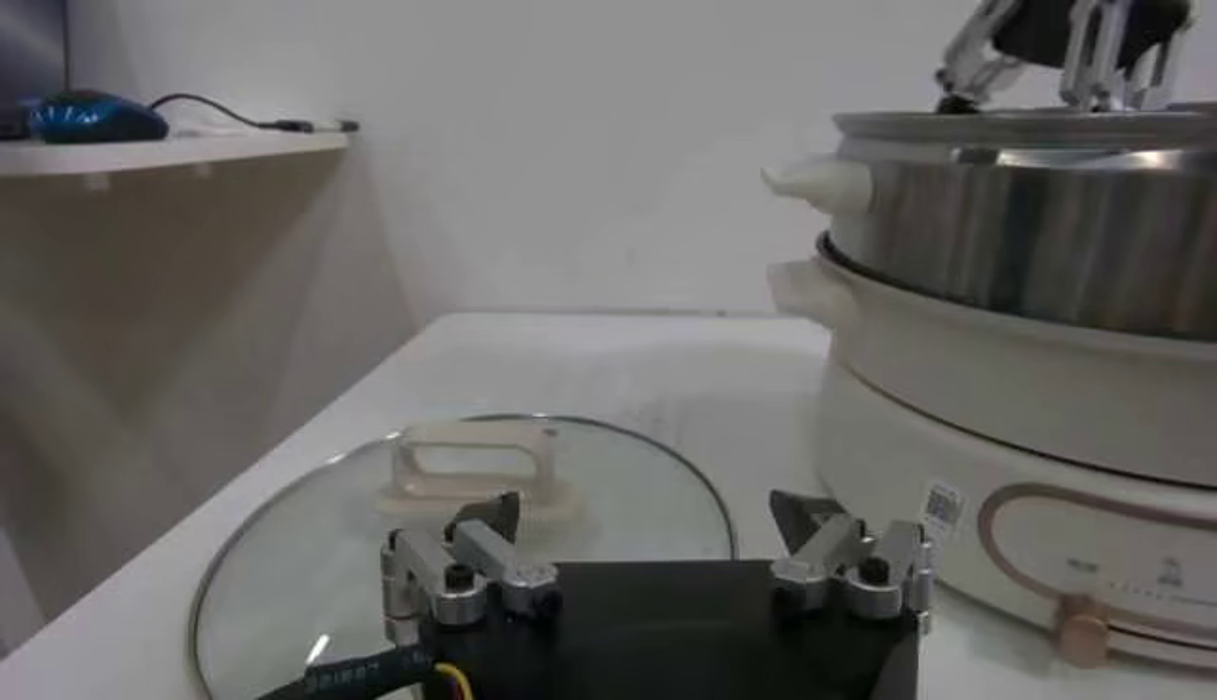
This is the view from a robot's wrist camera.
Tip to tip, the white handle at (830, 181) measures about 2.0 inches.
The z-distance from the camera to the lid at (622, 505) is 15.0 inches.
